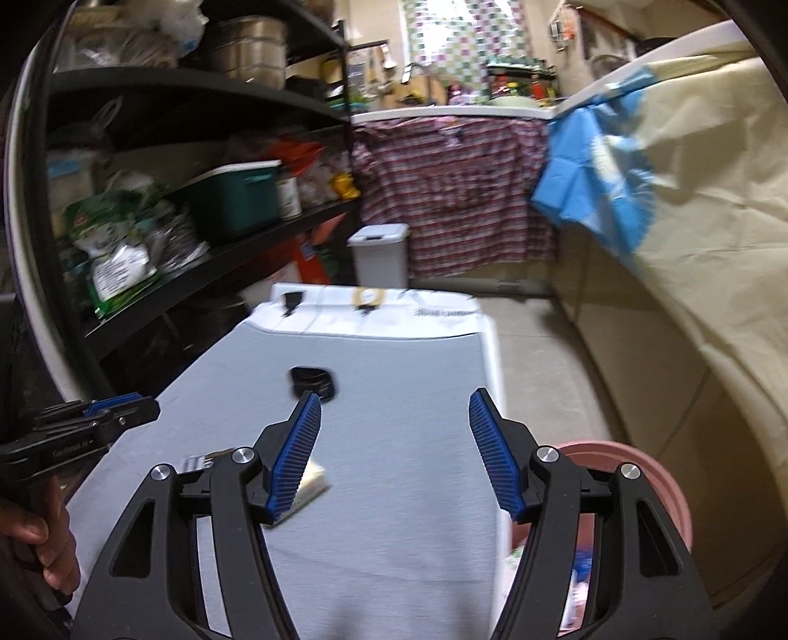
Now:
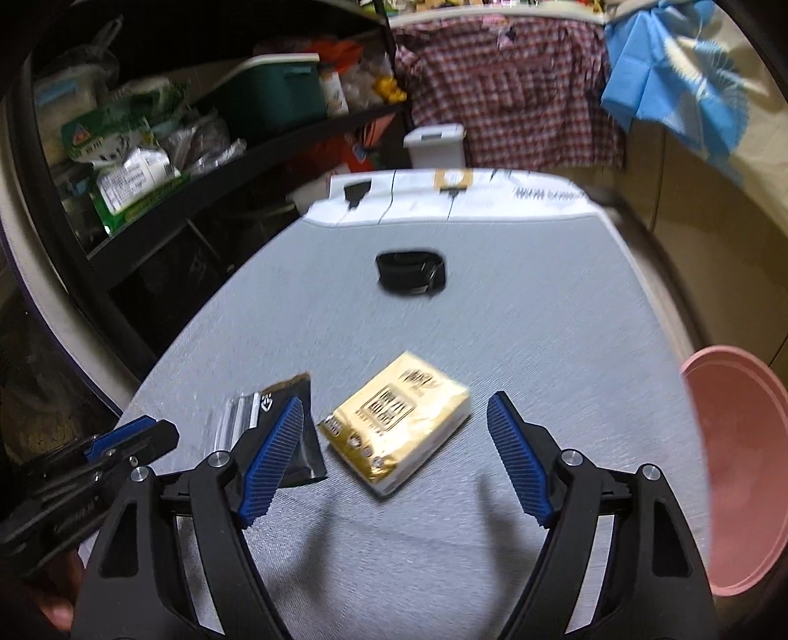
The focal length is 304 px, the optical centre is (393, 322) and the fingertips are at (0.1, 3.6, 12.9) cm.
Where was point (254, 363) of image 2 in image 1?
[200, 436]
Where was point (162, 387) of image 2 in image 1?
[133, 442]
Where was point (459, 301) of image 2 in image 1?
[344, 407]
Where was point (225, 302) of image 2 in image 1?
[182, 387]
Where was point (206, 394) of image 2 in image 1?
[167, 452]
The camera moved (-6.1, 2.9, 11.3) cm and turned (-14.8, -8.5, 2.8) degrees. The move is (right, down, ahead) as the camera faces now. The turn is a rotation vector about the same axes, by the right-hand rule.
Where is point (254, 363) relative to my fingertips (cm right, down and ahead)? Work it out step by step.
Same point in image 1: (200, 436)
Lens distortion: too large to triangulate
Depth ≈ 24.4 cm
Right of the camera ≈ -12.2 cm
Down from the camera ≈ 3.6 cm
Offset = (right, down, depth) - fingertips = (-12.2, 3.6, 24.4) - (0.1, 3.6, 12.9) = (-12.3, 0.0, 11.5) cm
Between the fingers? no
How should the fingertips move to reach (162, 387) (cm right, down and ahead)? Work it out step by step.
Same point in image 1: (133, 442)
Lens distortion: too large to triangulate
Depth ≈ 22.6 cm
Right of the camera ≈ -22.4 cm
Down from the camera ≈ 6.2 cm
Offset = (right, down, depth) - fingertips = (-22.4, 6.2, 22.6) - (0.1, 3.6, 12.9) = (-22.5, 2.6, 9.7) cm
Between the fingers? no
